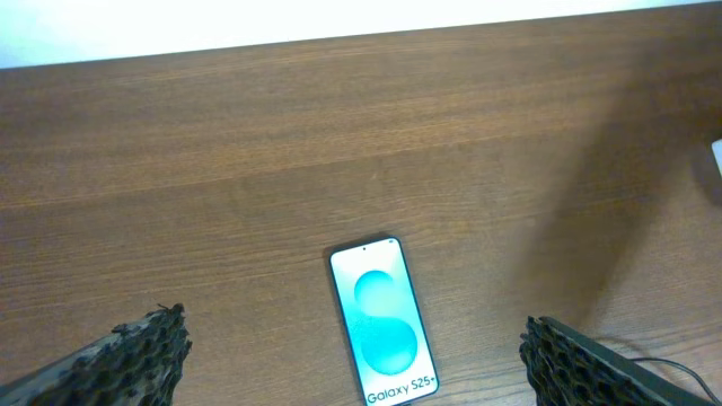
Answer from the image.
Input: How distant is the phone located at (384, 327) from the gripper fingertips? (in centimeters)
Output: About 28.1 cm
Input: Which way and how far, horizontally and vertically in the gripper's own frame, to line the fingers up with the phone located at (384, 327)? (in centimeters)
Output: 2.2 cm right, 19.7 cm down
